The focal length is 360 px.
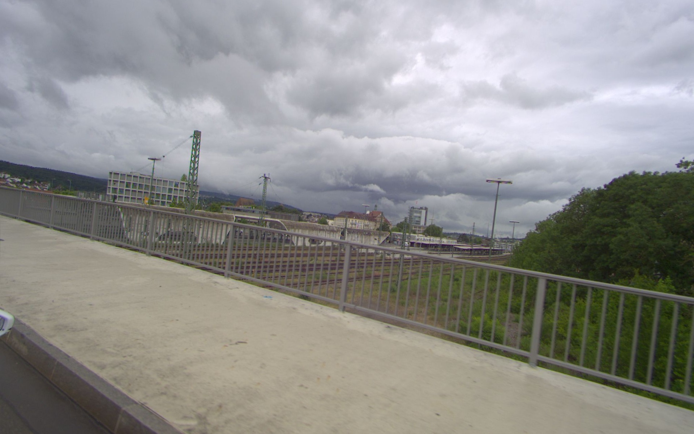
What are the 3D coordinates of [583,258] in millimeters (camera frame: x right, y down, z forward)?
(31135, 4001, 47269)

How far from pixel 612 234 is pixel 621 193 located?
20.5ft

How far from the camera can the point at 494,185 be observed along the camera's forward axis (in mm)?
23688

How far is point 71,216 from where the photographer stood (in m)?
9.63

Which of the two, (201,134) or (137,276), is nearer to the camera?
(137,276)

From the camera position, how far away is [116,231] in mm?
8295

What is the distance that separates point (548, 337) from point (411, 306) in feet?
51.9

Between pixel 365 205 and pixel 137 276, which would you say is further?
pixel 365 205

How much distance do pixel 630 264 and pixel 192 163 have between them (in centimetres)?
4729

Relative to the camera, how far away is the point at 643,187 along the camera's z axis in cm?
4326

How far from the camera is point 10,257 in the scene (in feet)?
21.8

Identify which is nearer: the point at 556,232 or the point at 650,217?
the point at 650,217

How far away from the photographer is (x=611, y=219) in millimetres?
42636

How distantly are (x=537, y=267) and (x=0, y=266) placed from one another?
53.3m

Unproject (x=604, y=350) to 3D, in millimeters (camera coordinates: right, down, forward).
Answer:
(19159, 8914, 26688)

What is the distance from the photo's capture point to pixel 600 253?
4314 centimetres

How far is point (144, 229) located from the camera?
763 cm

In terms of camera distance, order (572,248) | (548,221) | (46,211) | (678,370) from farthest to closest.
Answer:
(548,221)
(572,248)
(678,370)
(46,211)

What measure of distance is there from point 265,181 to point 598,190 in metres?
57.7

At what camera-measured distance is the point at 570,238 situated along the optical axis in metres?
54.8

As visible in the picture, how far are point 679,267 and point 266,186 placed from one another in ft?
205

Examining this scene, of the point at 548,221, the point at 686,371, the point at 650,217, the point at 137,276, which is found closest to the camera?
the point at 137,276

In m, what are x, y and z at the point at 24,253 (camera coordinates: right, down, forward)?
(-6.96, 0.55, 7.67)
